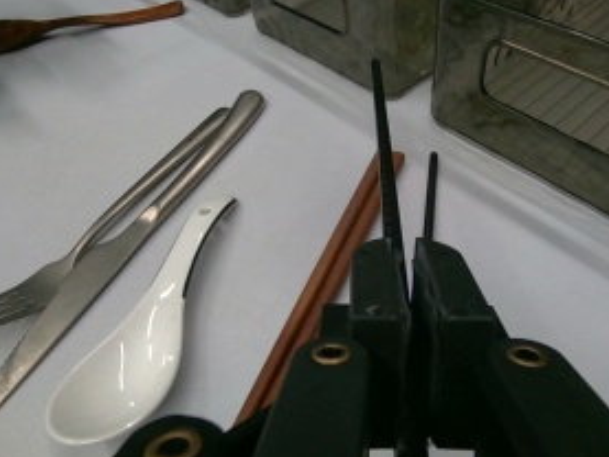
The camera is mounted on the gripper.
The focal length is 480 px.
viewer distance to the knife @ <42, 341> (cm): 22
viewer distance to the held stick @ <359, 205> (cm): 24
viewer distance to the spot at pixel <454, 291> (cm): 8
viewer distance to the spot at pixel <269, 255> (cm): 23
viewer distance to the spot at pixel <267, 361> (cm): 19
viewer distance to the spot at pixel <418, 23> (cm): 27
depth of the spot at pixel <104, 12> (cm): 44
